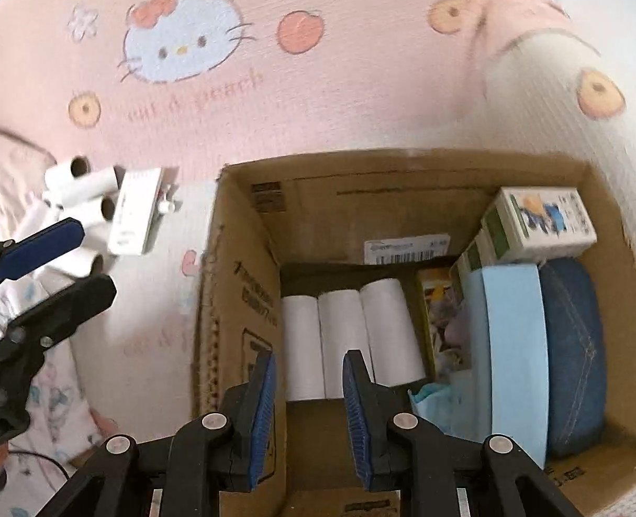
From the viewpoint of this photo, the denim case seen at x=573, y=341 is 6.5 in away.
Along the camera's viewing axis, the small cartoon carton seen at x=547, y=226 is 6.9 in out.
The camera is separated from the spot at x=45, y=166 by 16.7 in.
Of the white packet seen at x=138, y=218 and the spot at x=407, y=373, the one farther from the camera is the white packet seen at x=138, y=218.
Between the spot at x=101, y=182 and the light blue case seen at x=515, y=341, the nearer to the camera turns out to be the light blue case seen at x=515, y=341.
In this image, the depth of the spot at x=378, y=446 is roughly 2.7 in.
